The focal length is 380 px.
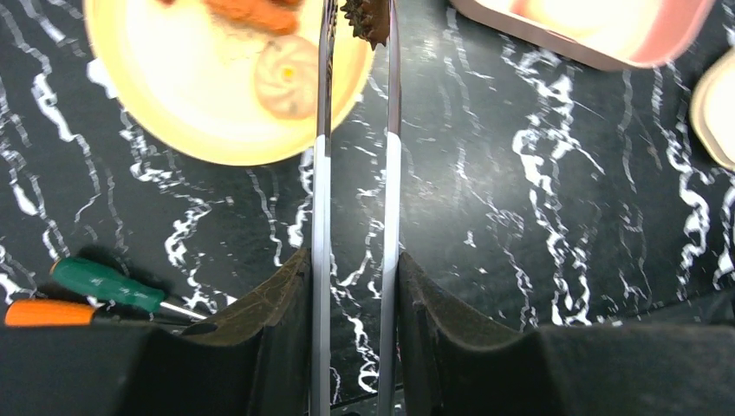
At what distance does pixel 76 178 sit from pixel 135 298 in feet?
0.36

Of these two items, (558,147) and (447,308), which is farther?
(558,147)

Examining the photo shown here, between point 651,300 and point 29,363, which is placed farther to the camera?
point 651,300

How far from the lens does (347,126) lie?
313mm

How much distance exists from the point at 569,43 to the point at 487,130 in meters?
0.09

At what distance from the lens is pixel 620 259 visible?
1.196 ft

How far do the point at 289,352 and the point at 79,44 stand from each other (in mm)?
318

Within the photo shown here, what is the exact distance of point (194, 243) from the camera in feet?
1.08

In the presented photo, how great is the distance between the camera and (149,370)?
0.124ft

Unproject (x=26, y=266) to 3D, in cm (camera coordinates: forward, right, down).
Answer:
(32.3, -29.2, 4.8)

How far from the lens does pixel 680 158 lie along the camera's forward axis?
0.34 meters

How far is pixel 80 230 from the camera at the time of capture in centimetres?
31.9

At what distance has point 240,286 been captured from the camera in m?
0.34

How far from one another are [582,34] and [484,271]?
0.21 m

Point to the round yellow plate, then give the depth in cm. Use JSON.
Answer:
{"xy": [174, 95], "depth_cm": 29.0}

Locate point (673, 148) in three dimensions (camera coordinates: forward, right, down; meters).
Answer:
(0.339, 0.287, -0.058)

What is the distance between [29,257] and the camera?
0.32m

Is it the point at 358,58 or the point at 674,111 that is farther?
the point at 674,111
